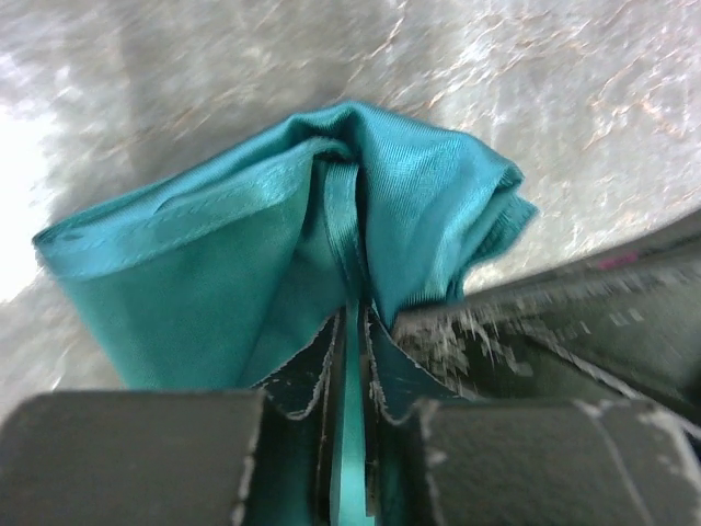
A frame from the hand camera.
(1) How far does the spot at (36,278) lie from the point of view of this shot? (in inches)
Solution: around 4.3 in
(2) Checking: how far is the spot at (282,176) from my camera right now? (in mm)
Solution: around 116 mm
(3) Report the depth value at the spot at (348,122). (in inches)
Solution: around 5.0 in
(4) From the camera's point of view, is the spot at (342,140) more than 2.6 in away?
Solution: yes
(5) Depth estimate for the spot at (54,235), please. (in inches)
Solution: around 4.1 in
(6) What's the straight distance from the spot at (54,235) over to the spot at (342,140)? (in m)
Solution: around 0.080 m
